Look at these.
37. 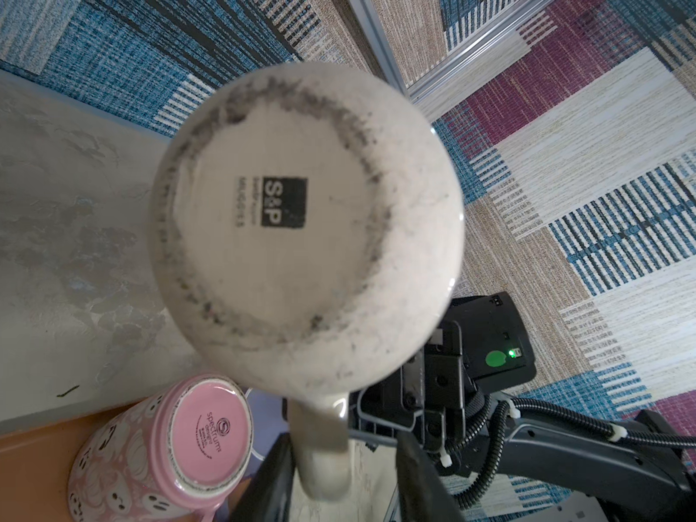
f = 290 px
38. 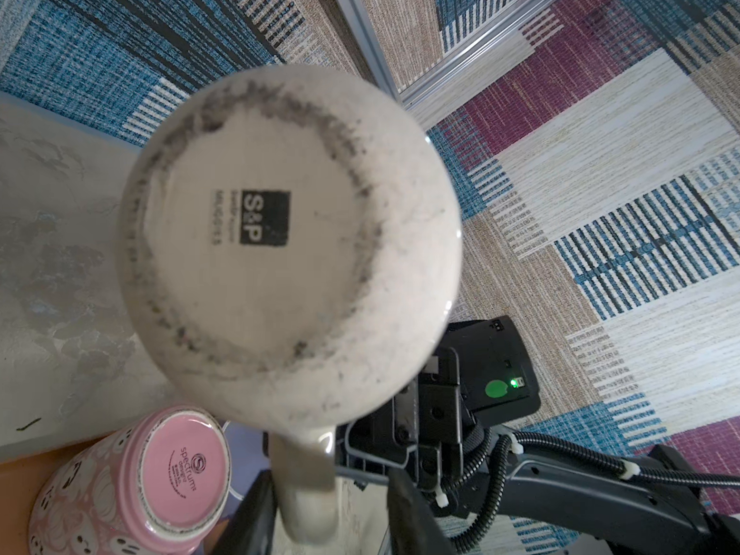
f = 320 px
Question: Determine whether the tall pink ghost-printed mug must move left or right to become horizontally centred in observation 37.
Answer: right

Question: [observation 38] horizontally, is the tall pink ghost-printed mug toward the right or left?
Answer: left

